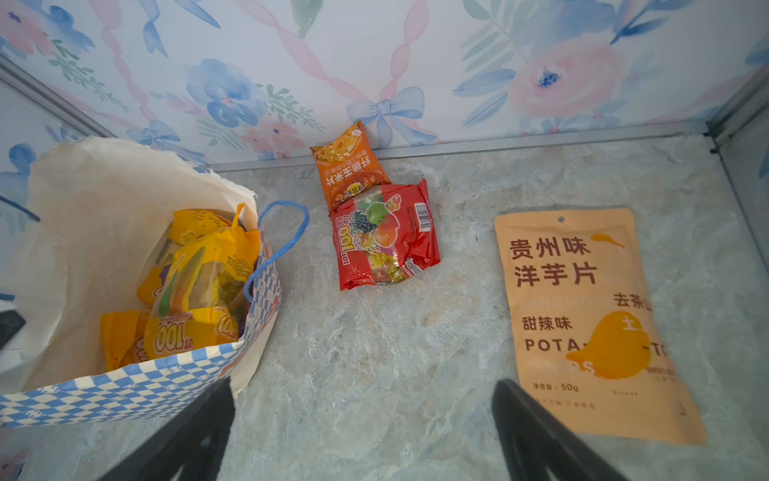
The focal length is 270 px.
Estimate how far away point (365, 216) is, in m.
0.434
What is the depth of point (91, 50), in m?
0.472
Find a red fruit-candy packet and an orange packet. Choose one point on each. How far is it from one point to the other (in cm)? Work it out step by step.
Red fruit-candy packet: at (385, 241), depth: about 41.5 cm
Orange packet: at (596, 369), depth: about 29.6 cm
Offset across the image: about 26.0 cm
Depth offset = 41.5 - 29.6 = 11.9 cm
Straight-line distance = sqrt(offset across the image^2 + depth offset^2) = sqrt(26.0^2 + 11.9^2) = 28.6 cm
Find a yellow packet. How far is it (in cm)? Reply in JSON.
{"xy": [190, 323], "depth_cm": 29.9}
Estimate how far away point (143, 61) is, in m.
0.477
